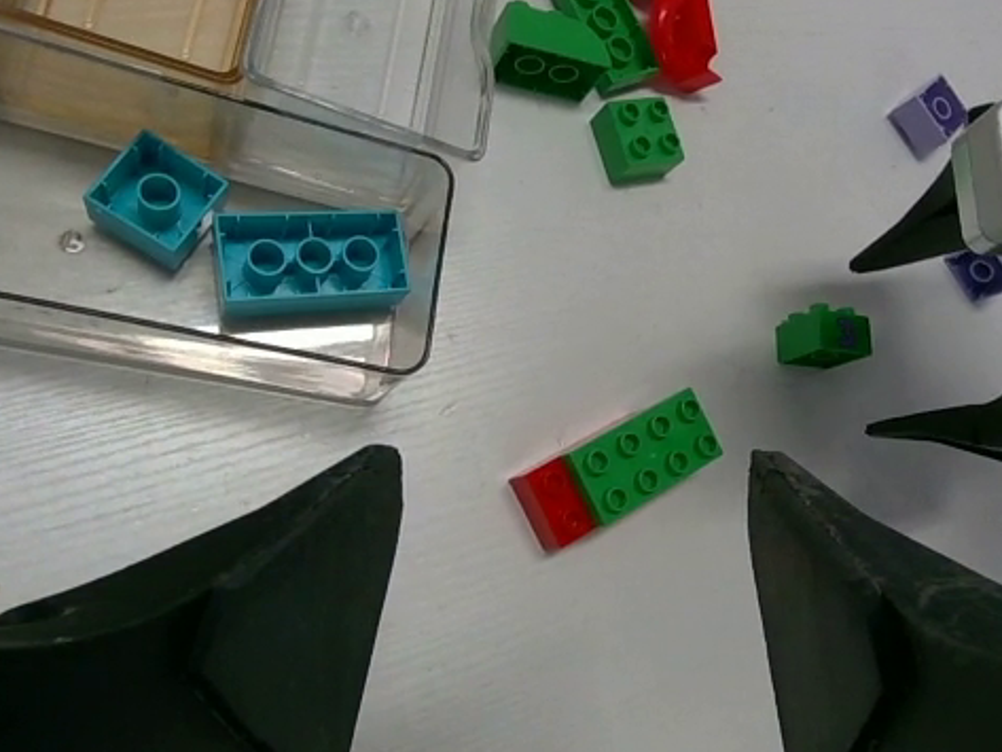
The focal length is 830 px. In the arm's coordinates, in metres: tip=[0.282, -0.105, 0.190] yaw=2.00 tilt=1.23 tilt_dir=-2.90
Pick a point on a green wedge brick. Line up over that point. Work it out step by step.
Green wedge brick: at (543, 54)
Where the gripper would land: (364, 547)
Gap right in the image ≈ 0.051 m
Gap up in the image ≈ 0.205 m
Image right, in the arm's axes = (cos(yaw), sin(yaw)) = (cos(2.00), sin(2.00)) = (-0.416, 0.909)
Image up, in the arm's axes = (-sin(yaw), cos(yaw)) = (-0.909, -0.416)
Move = gap right * image right + gap up * image up = 0.051 * (-0.416, 0.909) + 0.205 * (-0.909, -0.416) = (-0.208, -0.039) m
Target = tip + move = (0.282, -0.105) + (-0.208, -0.039) = (0.074, -0.144) m
Length of the move = sqrt((-0.208)^2 + (-0.039)^2) = 0.212 m
Lined up to begin with (within 0.02 m)? 0.212 >= 0.02, so no
